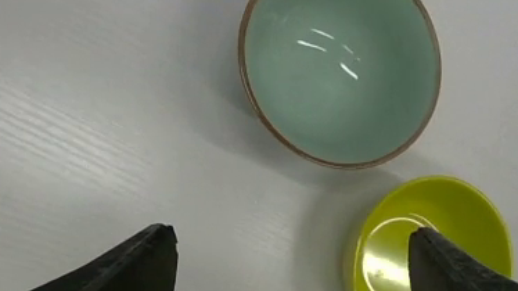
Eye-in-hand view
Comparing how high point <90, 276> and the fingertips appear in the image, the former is lower.
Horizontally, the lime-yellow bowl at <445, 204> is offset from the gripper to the right.
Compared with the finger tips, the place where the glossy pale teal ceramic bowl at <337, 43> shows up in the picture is higher.
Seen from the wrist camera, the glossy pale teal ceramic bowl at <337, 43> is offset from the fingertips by 20 millimetres to the right.
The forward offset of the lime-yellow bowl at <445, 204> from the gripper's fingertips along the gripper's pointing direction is 126 millimetres.
